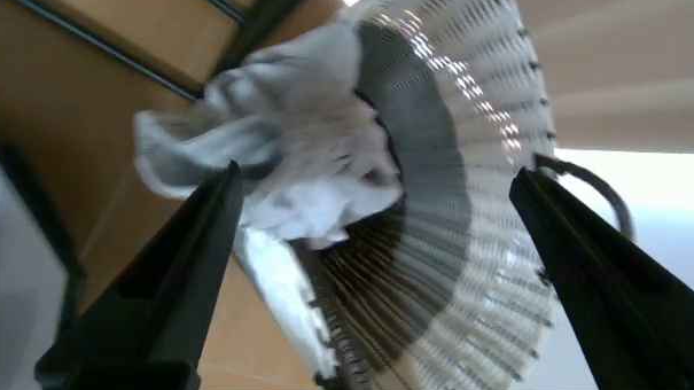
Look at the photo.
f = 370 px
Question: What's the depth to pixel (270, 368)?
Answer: 30.6 in.

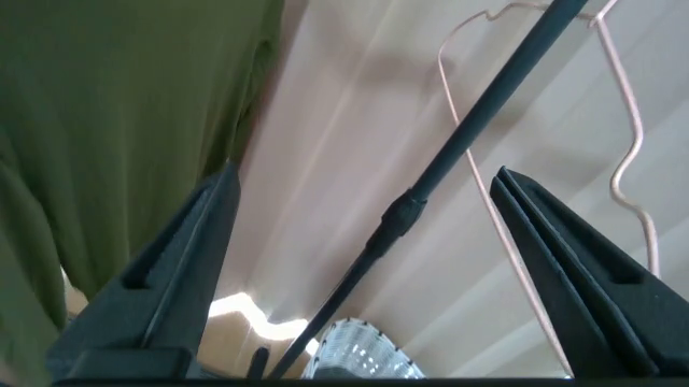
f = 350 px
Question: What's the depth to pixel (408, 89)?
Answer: 22.8 in.

